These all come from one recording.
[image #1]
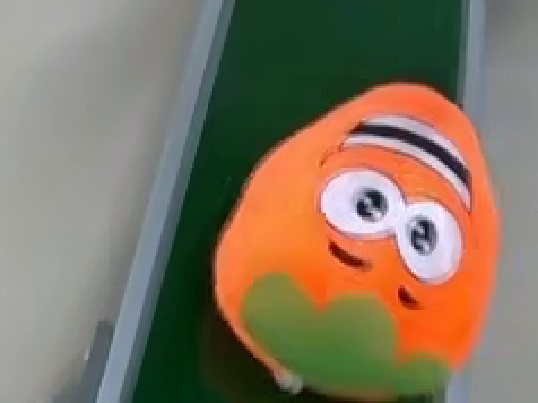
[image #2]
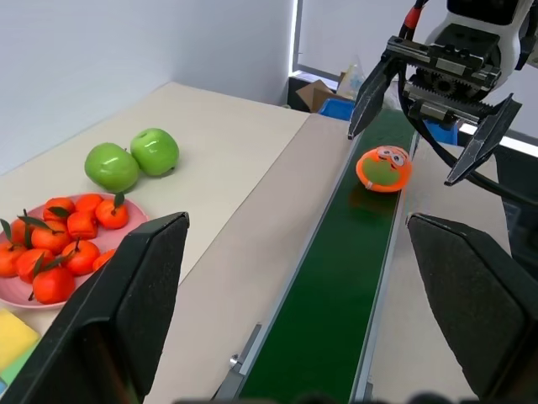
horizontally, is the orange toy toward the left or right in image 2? Right.
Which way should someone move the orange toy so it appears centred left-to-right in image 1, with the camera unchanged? Left.
